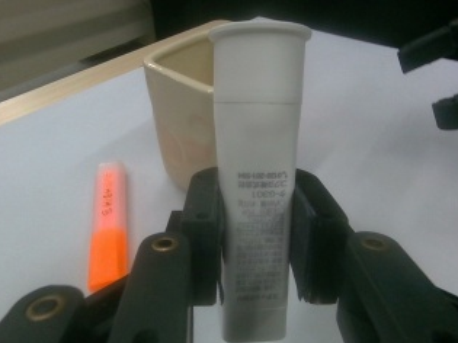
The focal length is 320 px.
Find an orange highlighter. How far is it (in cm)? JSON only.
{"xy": [108, 268], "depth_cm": 20.2}
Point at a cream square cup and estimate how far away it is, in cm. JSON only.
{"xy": [192, 128], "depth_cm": 20.0}
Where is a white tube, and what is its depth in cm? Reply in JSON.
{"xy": [258, 47], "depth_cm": 7.7}
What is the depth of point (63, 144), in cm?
31.9
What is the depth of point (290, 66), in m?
0.080
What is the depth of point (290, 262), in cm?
9.1
